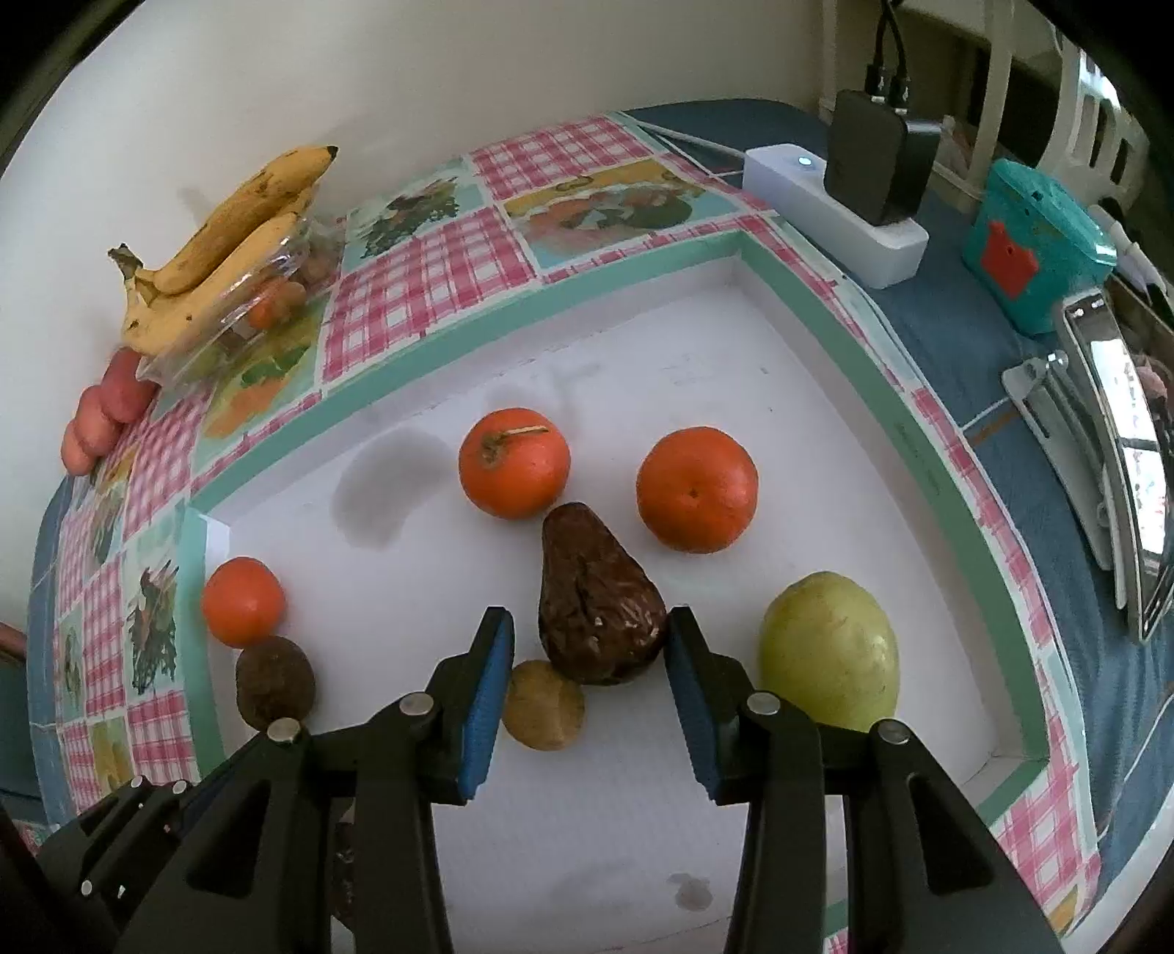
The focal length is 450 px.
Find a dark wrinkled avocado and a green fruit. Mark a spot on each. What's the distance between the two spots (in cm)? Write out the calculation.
Dark wrinkled avocado: at (601, 614), depth ≈ 10.5 cm
Green fruit: at (825, 641), depth ≈ 9.0 cm
Difference in the image plane ≈ 5.2 cm
Depth difference = 10.5 - 9.0 = 1.5 cm
Distance = √(difference in the image plane² + depth difference²) = √(5.2² + 1.5²) = 5.4 cm
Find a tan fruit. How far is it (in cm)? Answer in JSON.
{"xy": [295, 170], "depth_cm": 18.8}
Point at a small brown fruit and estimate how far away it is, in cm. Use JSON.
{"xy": [544, 704], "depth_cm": 11.1}
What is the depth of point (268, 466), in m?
0.170
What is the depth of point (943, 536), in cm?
11.2
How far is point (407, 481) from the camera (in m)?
0.169
